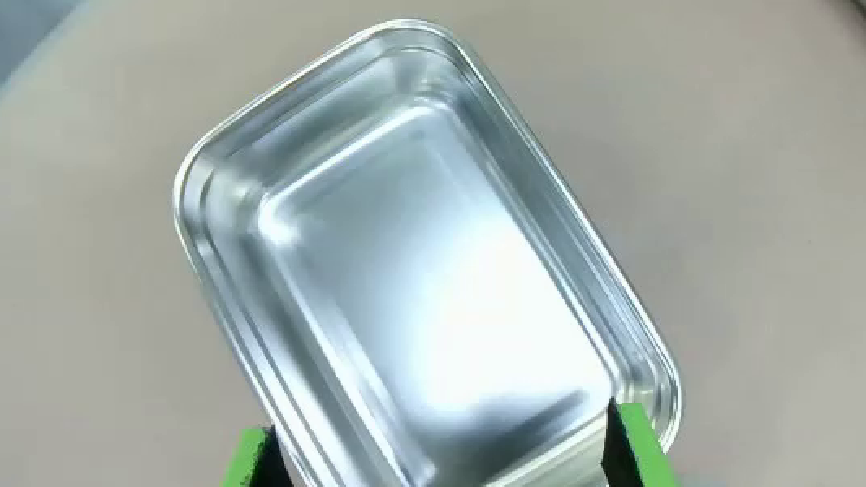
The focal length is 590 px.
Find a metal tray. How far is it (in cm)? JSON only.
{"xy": [433, 320], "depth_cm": 24.7}
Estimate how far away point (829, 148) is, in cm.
23.2
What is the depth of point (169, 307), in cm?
26.6
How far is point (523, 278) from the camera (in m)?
0.244
